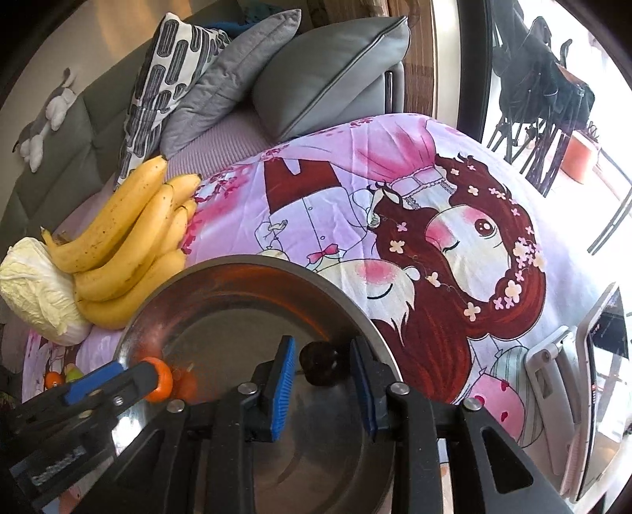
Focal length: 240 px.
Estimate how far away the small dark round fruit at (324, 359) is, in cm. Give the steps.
True size ≈ 2.9 cm
Edge pixels: (324, 340), (325, 387)
Size in the image = sqrt((325 - 324)^2 + (387 - 340)^2) = 47 px
Distance from the camera = focal length * true size / size in the image = 240 * 2.9 / 47 = 14.8 cm
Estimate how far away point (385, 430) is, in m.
0.07
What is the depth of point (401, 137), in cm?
26.8
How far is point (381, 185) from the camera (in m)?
0.23
